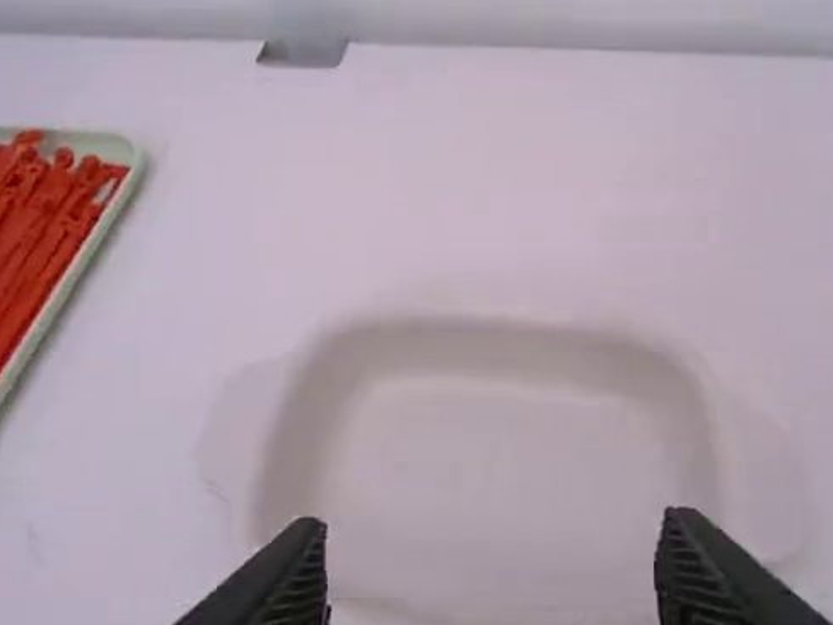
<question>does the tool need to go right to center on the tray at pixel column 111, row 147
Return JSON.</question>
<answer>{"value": false}</answer>
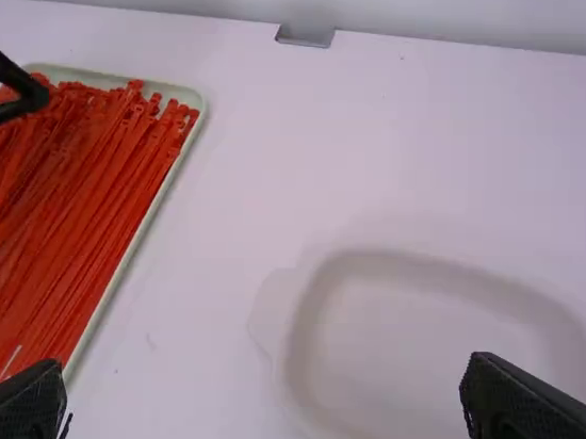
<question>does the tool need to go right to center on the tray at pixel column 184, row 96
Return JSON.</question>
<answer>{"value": false}</answer>
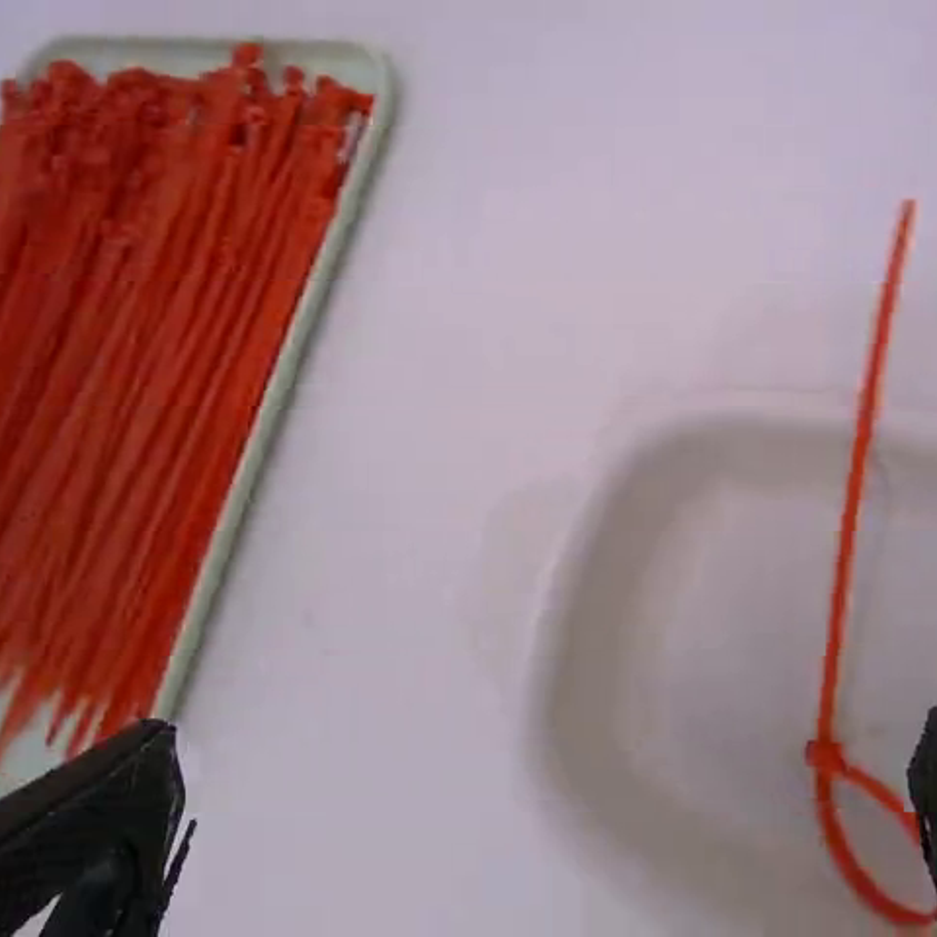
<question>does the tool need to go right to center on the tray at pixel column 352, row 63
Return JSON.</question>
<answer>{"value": false}</answer>
